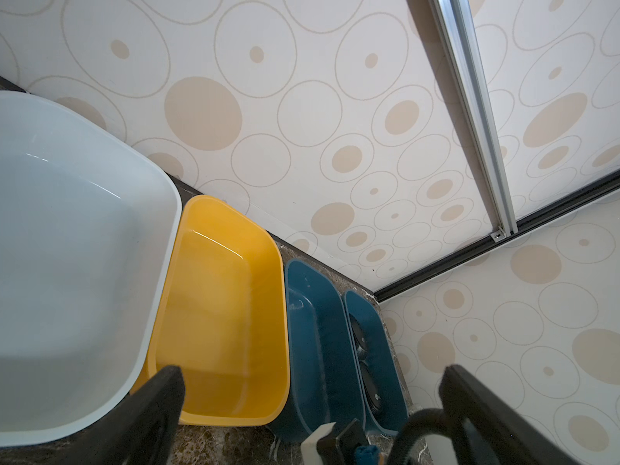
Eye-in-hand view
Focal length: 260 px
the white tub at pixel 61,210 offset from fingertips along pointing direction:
7.0in
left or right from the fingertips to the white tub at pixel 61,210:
left
